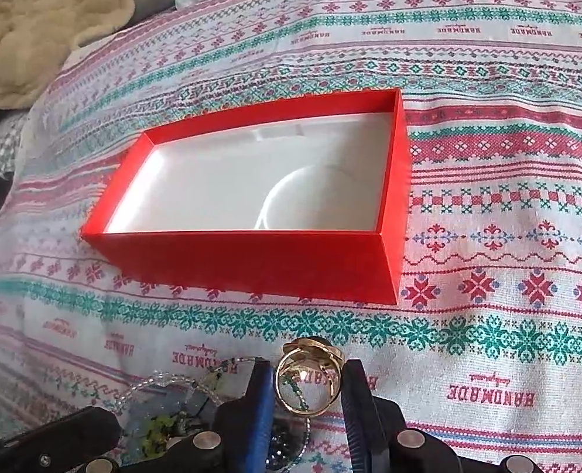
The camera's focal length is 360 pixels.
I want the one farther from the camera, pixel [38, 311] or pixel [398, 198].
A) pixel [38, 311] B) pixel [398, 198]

A)

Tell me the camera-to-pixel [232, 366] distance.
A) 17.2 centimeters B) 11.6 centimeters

A)

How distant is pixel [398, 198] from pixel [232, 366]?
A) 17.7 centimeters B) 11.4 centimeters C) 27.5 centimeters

B)

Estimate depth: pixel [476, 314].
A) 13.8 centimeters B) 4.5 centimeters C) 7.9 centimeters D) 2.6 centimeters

A)

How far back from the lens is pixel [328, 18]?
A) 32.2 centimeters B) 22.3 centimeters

A)

